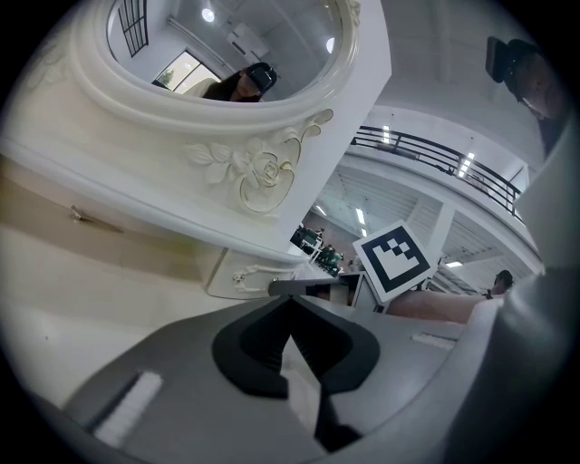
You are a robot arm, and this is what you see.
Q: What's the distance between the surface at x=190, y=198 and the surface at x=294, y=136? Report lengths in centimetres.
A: Around 22.3 centimetres
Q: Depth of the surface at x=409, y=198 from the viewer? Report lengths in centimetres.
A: Around 225.6 centimetres
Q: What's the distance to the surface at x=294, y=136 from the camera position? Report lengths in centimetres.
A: Around 24.3 centimetres
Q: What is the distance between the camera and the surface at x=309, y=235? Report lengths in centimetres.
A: Around 556.6 centimetres
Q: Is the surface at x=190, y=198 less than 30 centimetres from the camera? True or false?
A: True
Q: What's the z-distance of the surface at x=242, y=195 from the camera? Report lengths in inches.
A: Around 9.5 inches
